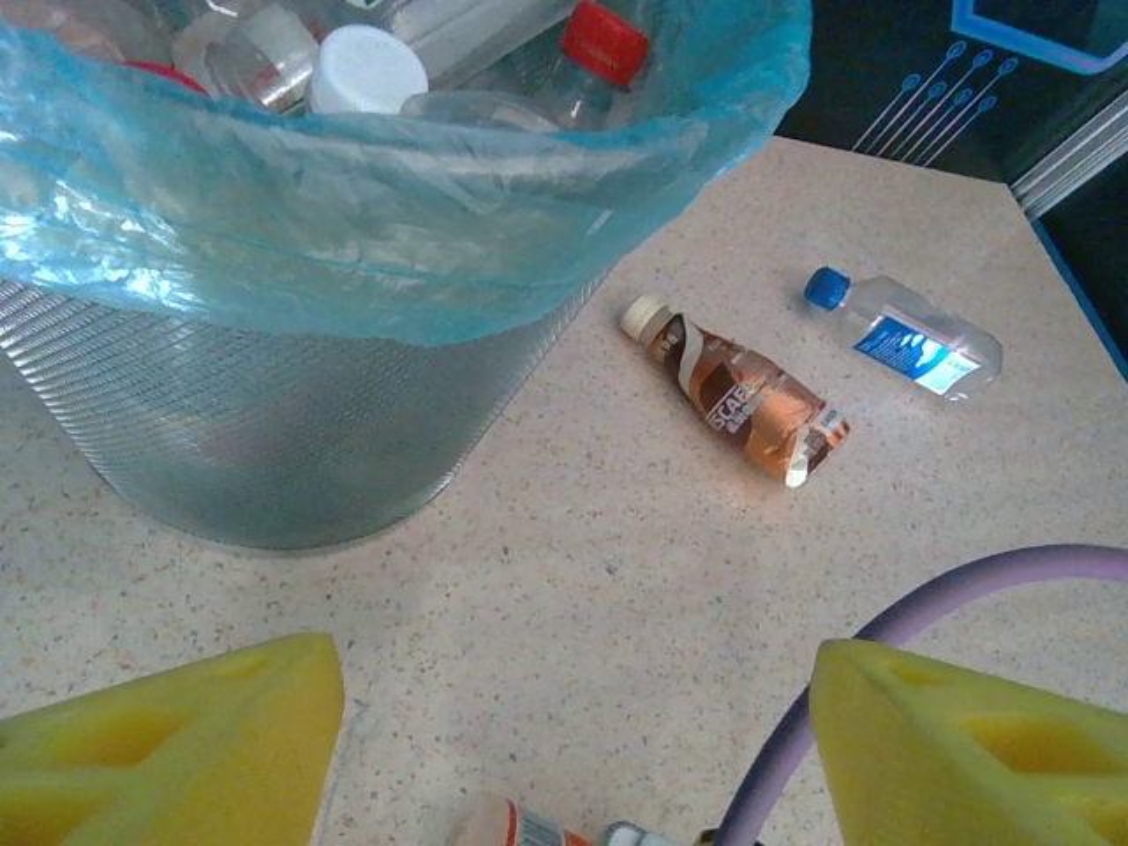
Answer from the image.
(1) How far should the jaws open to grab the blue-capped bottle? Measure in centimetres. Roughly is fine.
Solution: 6 centimetres
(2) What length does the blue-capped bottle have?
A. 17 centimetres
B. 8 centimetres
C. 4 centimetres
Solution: A.
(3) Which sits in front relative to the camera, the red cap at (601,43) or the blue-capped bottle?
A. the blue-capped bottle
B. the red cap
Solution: B.
